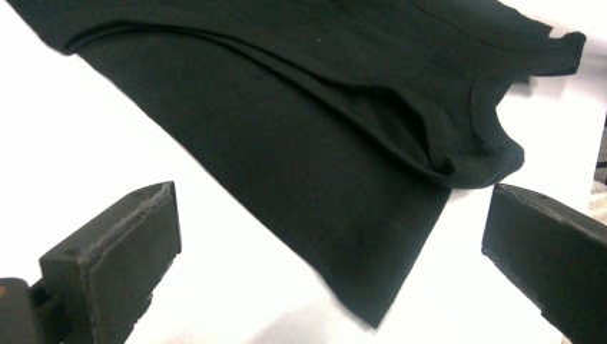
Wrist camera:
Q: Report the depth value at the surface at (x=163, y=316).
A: Approximately 0.115 meters.
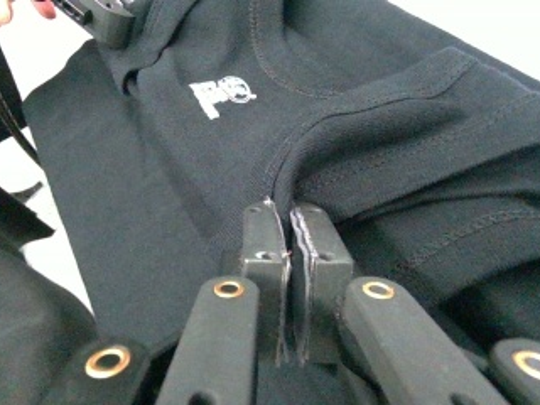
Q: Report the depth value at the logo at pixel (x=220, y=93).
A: Approximately 0.173 meters.
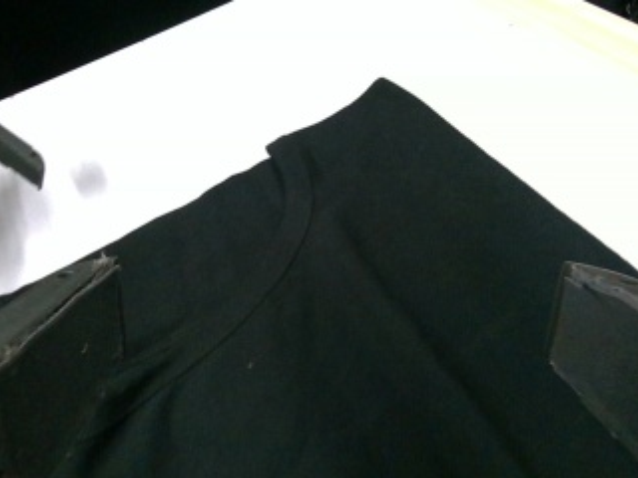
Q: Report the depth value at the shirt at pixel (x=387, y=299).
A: Approximately 0.225 meters.
